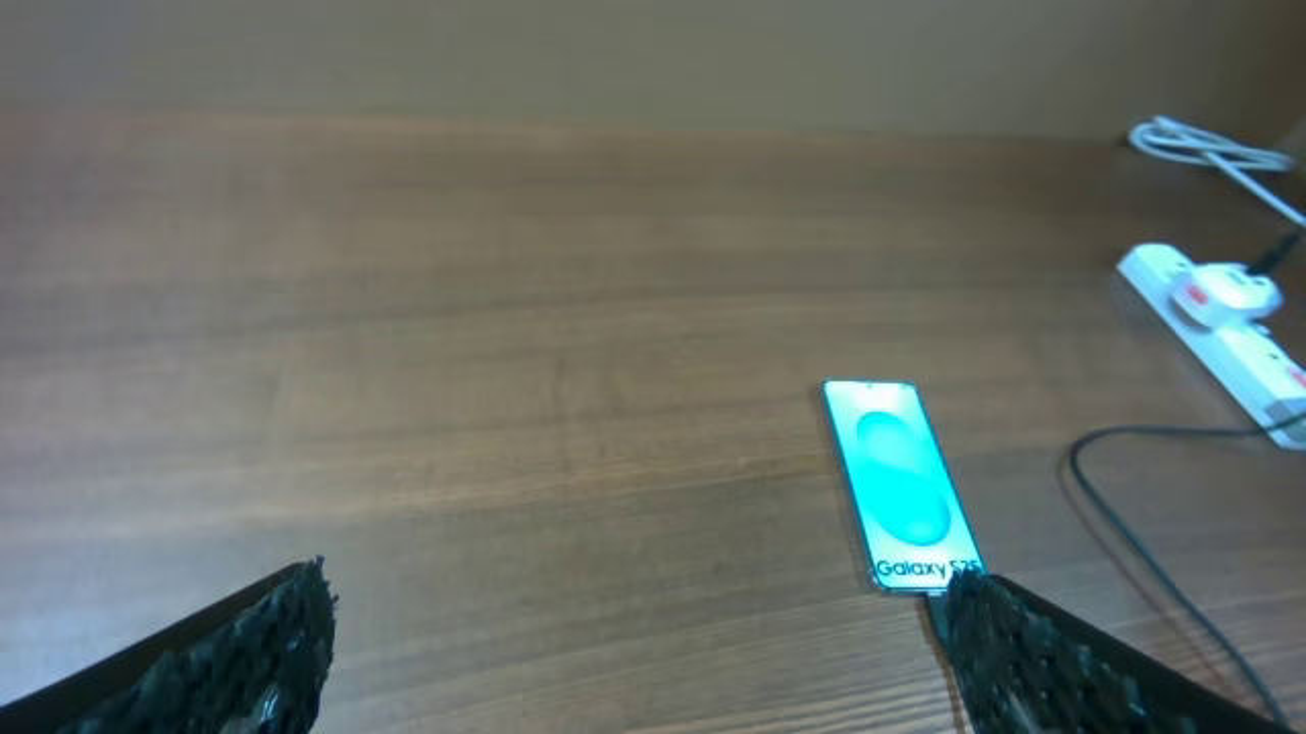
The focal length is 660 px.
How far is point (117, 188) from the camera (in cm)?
46.7
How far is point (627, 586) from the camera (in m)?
0.344
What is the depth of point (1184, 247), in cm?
65.7
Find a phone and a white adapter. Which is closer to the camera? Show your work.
Phone: pixel (919, 539), depth ≈ 38.3 cm
White adapter: pixel (1258, 374), depth ≈ 50.8 cm
Compare the depths: 38.3 < 50.8
Closer to the camera: phone
